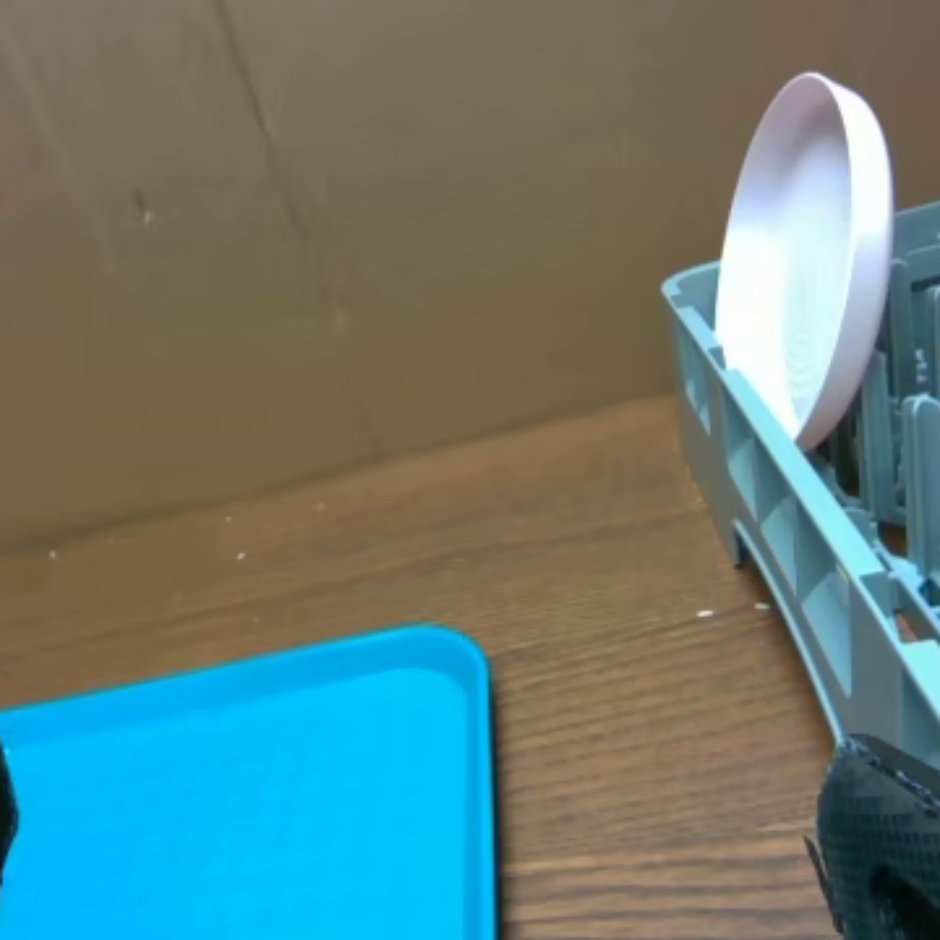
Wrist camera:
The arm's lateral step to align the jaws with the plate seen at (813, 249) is 19.5cm to the right.
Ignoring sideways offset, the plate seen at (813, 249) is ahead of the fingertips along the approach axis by 35.2cm.
